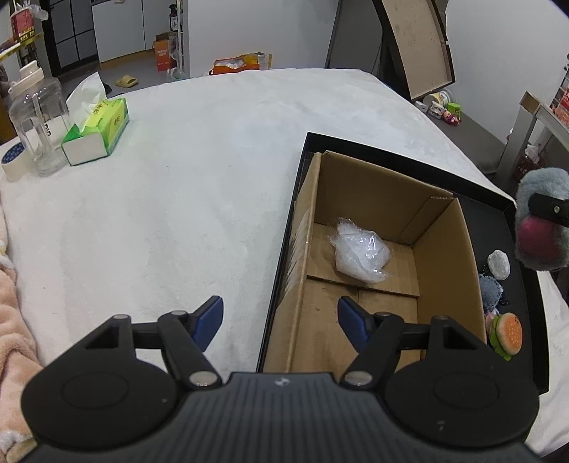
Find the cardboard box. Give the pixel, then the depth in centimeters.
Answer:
(444,256), 22.7 centimeters

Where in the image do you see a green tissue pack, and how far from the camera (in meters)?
(97, 131), 0.328 meters

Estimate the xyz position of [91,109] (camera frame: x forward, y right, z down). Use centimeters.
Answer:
(34.6, -34.2, -23.1)

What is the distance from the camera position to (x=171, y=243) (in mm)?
276

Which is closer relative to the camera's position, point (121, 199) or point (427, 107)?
point (121, 199)

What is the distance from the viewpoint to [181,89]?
50.6cm

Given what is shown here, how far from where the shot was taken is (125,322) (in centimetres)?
8.3

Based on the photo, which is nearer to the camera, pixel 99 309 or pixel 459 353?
pixel 459 353

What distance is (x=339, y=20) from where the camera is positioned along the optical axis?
1.205 metres

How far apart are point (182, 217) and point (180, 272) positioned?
75mm

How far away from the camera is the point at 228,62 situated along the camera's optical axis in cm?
110.0

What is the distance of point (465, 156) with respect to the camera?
45.9cm

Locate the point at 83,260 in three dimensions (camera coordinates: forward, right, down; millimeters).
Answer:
(248, -232, 27)

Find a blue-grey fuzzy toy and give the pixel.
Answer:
[542, 183]

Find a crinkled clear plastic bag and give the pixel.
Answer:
(361, 255)

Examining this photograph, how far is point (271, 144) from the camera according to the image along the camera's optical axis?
0.401m

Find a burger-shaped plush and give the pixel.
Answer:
(506,335)

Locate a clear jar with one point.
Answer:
(38,118)

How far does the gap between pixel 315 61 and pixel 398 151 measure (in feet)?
4.644

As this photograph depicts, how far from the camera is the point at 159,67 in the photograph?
1551 millimetres

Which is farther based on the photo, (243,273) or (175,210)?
(175,210)

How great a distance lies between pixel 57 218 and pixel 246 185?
0.286 metres

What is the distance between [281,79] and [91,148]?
452 millimetres
